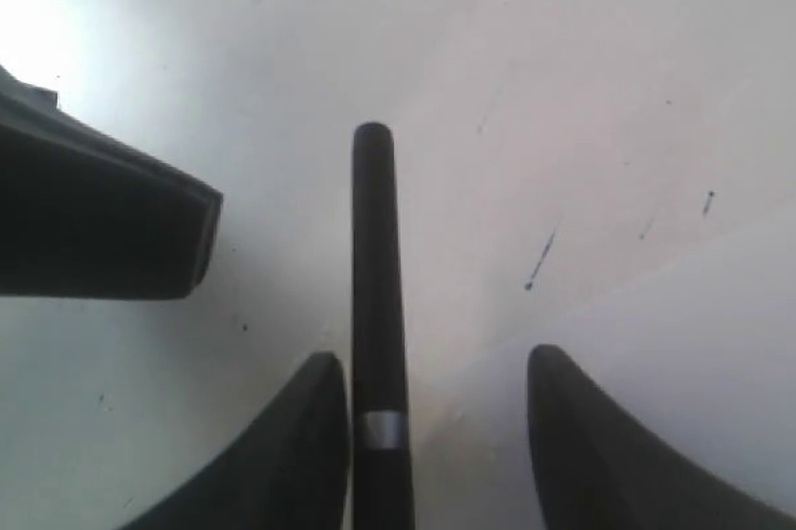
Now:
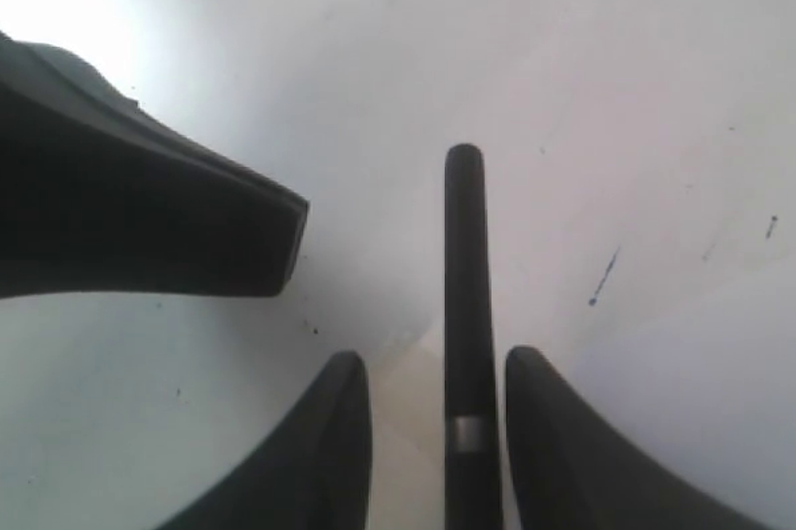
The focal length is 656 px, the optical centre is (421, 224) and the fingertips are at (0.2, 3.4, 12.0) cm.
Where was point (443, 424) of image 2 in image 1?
[352, 420]
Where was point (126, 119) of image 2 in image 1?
[12, 103]
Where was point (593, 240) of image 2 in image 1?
[529, 223]
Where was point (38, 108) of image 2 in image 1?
out of view
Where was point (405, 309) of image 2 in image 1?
[336, 301]
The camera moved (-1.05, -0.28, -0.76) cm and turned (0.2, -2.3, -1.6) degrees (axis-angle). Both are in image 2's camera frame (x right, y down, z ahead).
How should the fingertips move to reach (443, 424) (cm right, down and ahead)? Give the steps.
Same point in image 1: (352, 420)
Lens distortion: small
With the camera's turn undone = (352, 420) rotated by (-0.2, 2.3, 1.6) degrees = (373, 420)
Disparity in x = 373 − 443 = -70 px
Pixels from centre = 373 − 421 = -48 px
Depth = (focal length × move right − pixels from centre × move ahead) ÷ disparity = (656 × (-1.05) − (-48) × (-0.76)) ÷ (-70) = (-688.8 − 36.48) ÷ (-70) = -725.28 ÷ (-70) = 10.4 cm
Right of the camera = (x − centre x) × depth ÷ focal length = (443 − 421) × 10.4 ÷ 656 = 0.3 cm
Down from the camera = (y − centre y) × depth ÷ focal length = (424 − 224) × 10.4 ÷ 656 = 3.2 cm
Offset = (right, down, depth) − fingertips = (0.3, 3.2, 10.4) − (0.2, 3.4, 12.0) = (0.1, -0.2, -1.6) cm
Between the fingers? yes
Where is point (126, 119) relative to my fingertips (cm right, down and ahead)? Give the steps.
Same point in image 1: (12, 103)
Lens distortion: small
With the camera's turn undone = (12, 103) rotated by (-0.2, 2.3, 1.6) degrees = (51, 97)
Disparity in x = 51 − 126 = -75 px
Pixels from centre = 51 − 421 = -370 px
Depth = (focal length × move right − pixels from centre × move ahead) ÷ disparity = (656 × (-1.05) − (-370) × (-0.76)) ÷ (-75) = (-688.8 − 281.2) ÷ (-75) = -970 ÷ (-75) = 12.9 cm
Right of the camera = (x − centre x) × depth ÷ focal length = (126 − 421) × 12.9 ÷ 656 = -5.8 cm
Down from the camera = (y − centre y) × depth ÷ focal length = (119 − 224) × 12.9 ÷ 656 = -2.1 cm
Offset = (right, down, depth) − fingertips = (-5.8, -2.1, 12.9) − (0.2, 3.4, 12.0) = (-6.0, -5.5, 0.9) cm
Between the fingers? no
